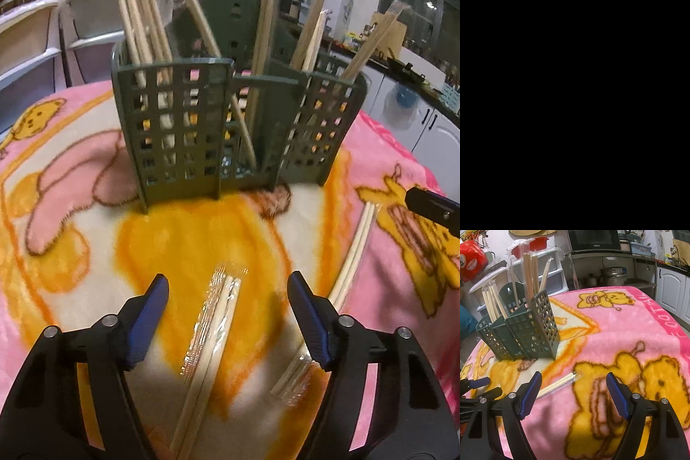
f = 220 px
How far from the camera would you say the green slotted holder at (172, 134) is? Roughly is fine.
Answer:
I'd say 122 mm.
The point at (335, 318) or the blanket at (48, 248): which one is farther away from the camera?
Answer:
It's the blanket at (48, 248).
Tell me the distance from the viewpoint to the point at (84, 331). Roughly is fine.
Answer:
The point at (84, 331) sits about 66 mm away.
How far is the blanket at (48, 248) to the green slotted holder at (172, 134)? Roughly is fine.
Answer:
It's about 129 mm.
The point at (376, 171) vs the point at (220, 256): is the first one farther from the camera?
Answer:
Yes.
